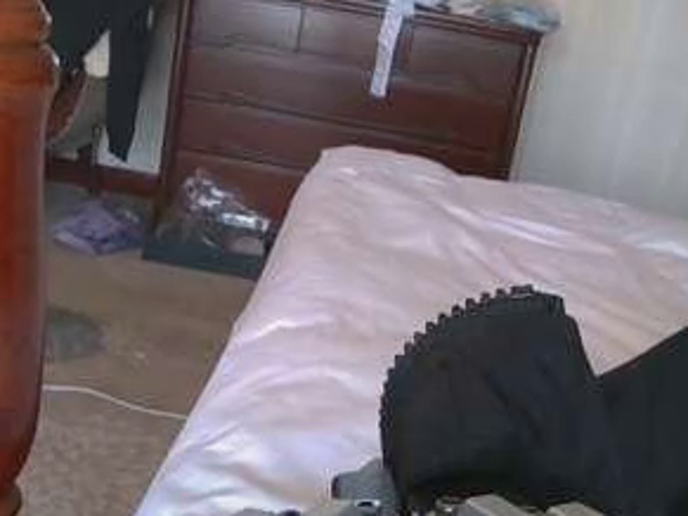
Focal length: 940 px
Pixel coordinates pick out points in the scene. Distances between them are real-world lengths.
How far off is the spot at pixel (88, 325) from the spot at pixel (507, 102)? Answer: 5.0 ft
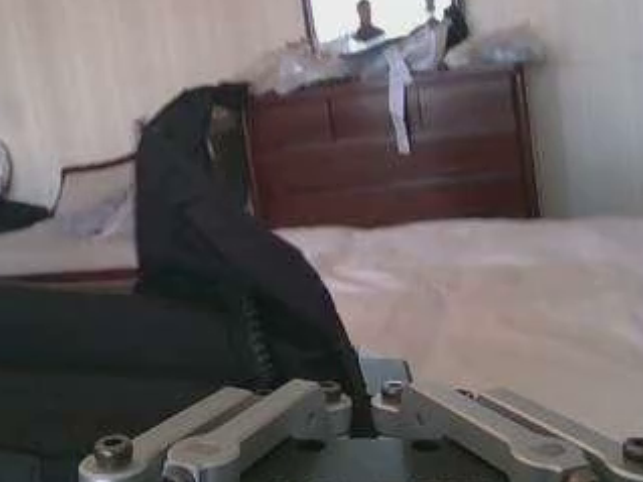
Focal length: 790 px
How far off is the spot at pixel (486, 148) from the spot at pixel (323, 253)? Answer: 5.3 ft
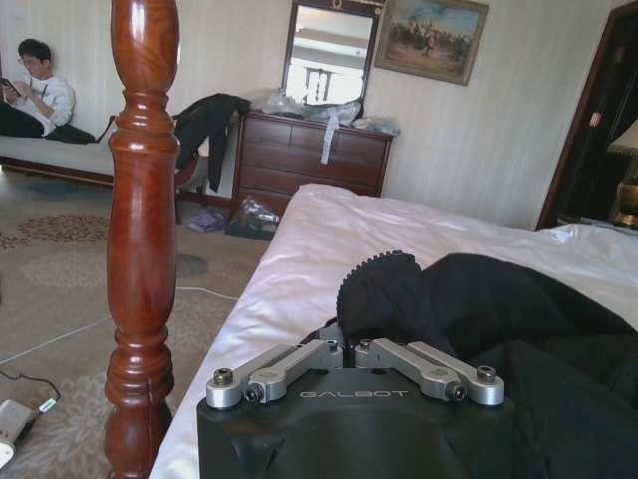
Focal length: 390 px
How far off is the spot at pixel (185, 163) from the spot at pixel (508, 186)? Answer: 9.1 ft
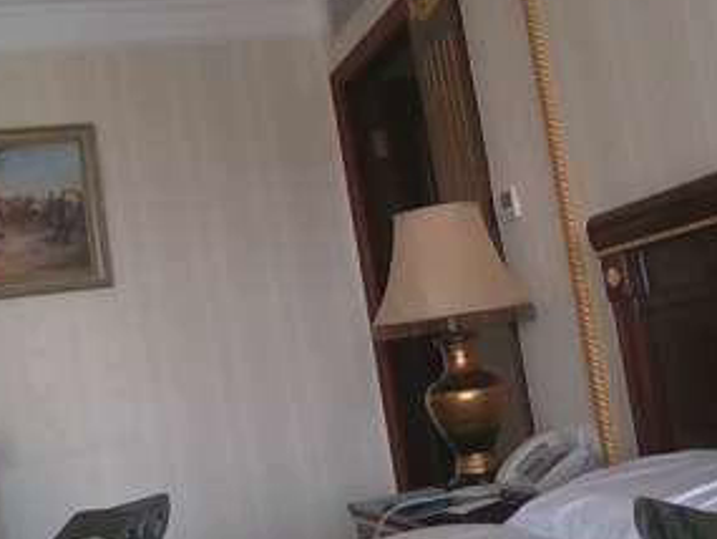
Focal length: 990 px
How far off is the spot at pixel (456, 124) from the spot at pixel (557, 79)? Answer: 1.8 ft
